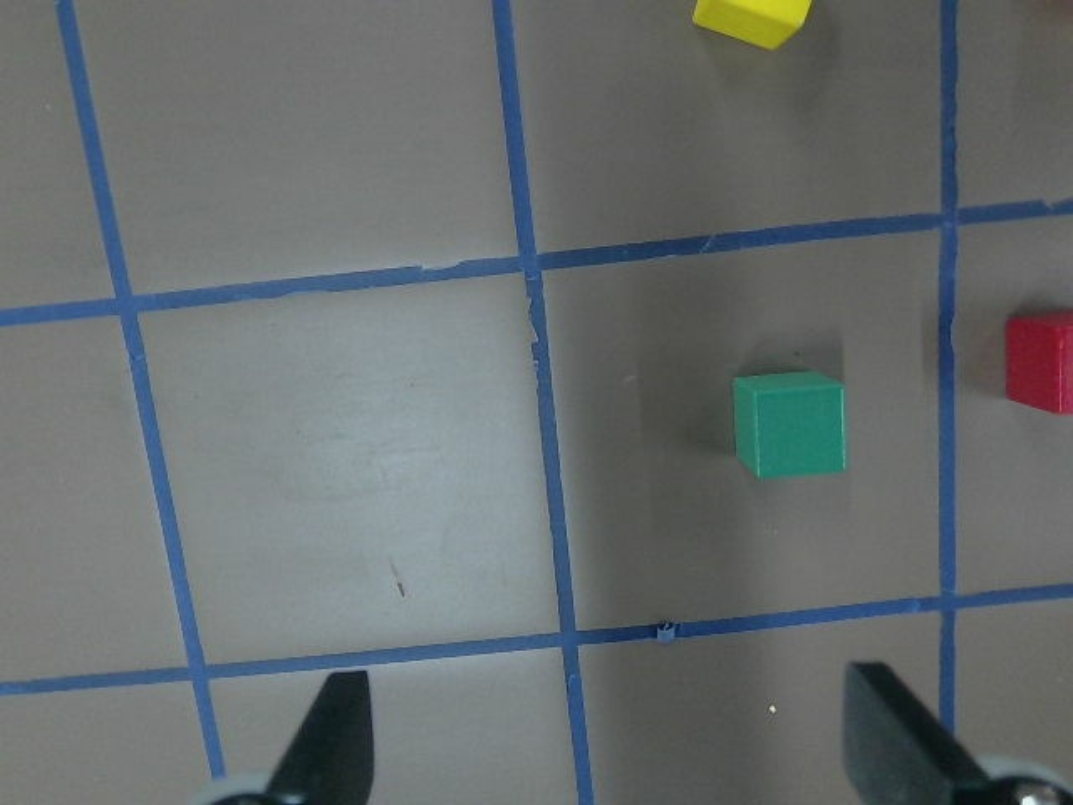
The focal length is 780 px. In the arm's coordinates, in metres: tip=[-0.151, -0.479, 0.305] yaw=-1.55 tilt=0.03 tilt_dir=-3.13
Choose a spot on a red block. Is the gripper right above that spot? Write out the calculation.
Red block: pixel (1036, 339)
Going straight down, the gripper lands at: (565, 424)
Gap right in the image: about 0.263 m
Gap up in the image: about 0.048 m
Image right, in the arm's axes = (cos(yaw), sin(yaw)) = (cos(-1.55), sin(-1.55)) = (0.021, -1.000)
Image up, in the arm's axes = (-sin(yaw), cos(yaw)) = (1.000, 0.021)
Move = gap right * image right + gap up * image up = 0.263 * (0.021, -1.000) + 0.048 * (1.000, 0.021) = (0.054, -0.262) m
New position = tip + move = (-0.151, -0.479) + (0.054, -0.262) = (-0.097, -0.741) m
Distance to move = sqrt(0.054^2 + (-0.262)^2) = 0.268 m
Lined up (within 0.02 m)? 0.268 >= 0.02, so no
